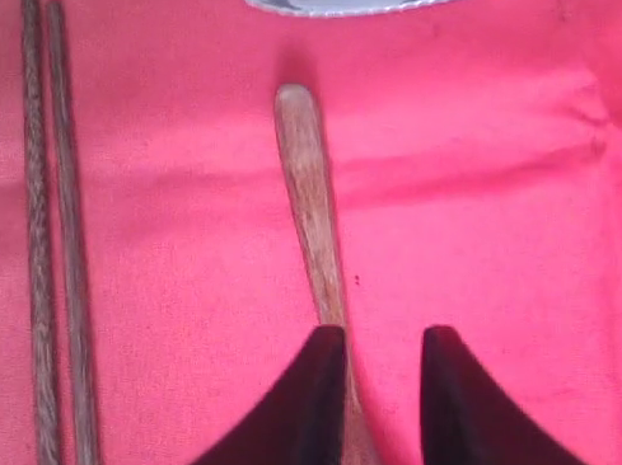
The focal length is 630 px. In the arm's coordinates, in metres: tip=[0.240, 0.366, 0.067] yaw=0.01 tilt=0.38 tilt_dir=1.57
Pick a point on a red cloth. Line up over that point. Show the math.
Red cloth: pixel (559, 146)
Spot straight below the gripper: (379, 307)
Error right in the picture ~ 0.058 m
Error up in the picture ~ 0.053 m
Picture right, in the arm's axes = (cos(yaw), sin(yaw)) = (cos(0.01), sin(0.01)) = (1.000, 0.010)
Picture up, in the arm's axes = (-sin(yaw), cos(yaw)) = (-0.010, 1.000)
Move = error right * picture right + error up * picture up = 0.058 * (1.000, 0.010) + 0.053 * (-0.010, 1.000) = (0.057, 0.054) m
New position = tip + move = (0.240, 0.366) + (0.057, 0.054) = (0.297, 0.420) m
Length of the move = sqrt(0.057**2 + 0.054**2) = 0.079 m
Already lined up (within 0.02 m)? 0.079 >= 0.02, so no
